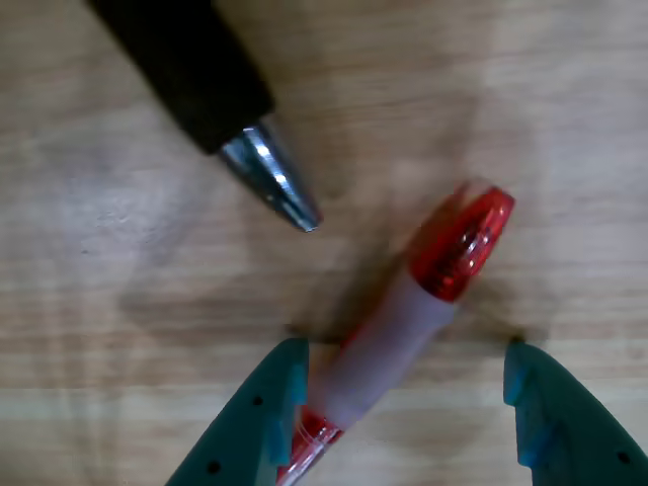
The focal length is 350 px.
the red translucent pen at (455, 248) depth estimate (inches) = 4.0
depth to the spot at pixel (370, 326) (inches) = 4.4
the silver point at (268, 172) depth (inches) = 3.9
